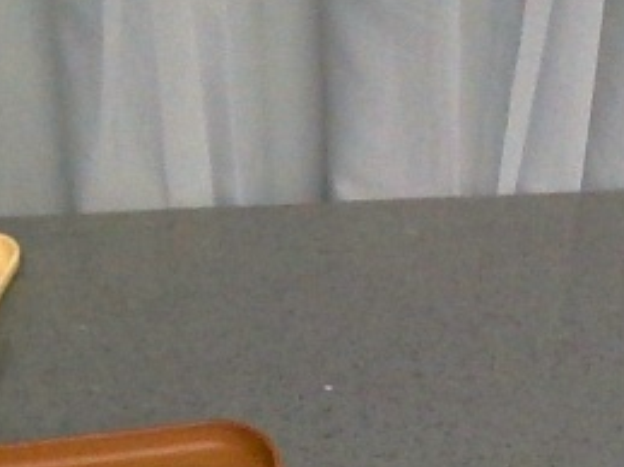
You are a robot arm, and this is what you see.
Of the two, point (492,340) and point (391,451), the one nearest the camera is point (391,451).
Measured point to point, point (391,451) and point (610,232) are 27.8 centimeters apart.
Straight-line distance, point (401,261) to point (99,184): 22.3 centimeters.
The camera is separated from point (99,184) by 68.9 centimeters.
